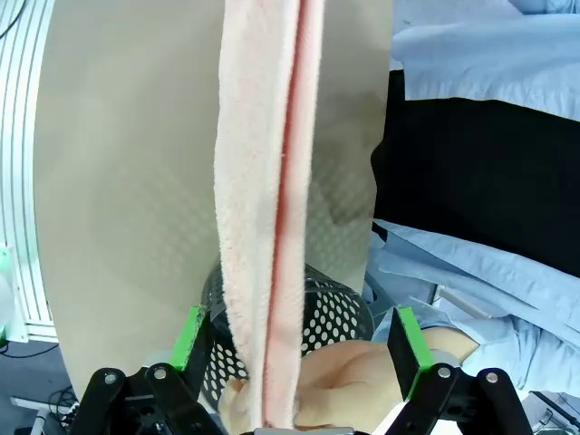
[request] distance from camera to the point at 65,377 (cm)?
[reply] 132.6 cm
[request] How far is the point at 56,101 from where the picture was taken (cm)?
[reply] 38.5 cm
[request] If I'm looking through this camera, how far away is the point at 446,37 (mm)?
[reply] 396 mm
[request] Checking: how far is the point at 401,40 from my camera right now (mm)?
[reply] 467 mm
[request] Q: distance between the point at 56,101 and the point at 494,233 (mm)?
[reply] 656 mm
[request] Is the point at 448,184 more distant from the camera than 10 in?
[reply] yes
